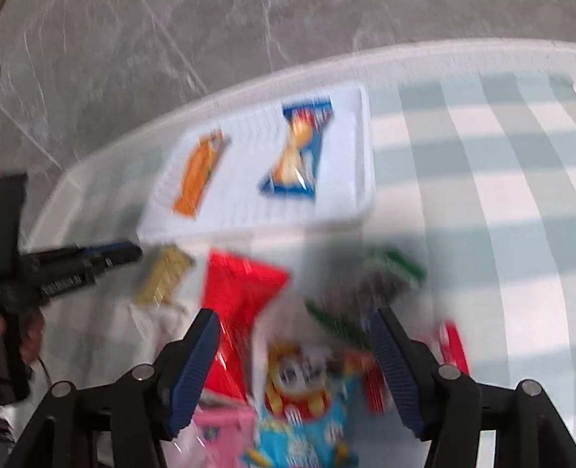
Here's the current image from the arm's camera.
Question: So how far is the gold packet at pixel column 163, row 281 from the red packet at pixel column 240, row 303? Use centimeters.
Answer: Around 12.4 cm, point to point.

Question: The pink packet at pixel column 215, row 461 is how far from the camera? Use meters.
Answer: Maybe 0.166 m.

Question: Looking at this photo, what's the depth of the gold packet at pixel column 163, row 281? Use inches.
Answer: Depth: 11.7 in.

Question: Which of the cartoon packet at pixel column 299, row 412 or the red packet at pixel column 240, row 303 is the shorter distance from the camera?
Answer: That would be the cartoon packet.

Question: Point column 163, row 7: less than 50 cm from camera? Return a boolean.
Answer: true

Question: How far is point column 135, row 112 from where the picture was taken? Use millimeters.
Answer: Maybe 430 mm.

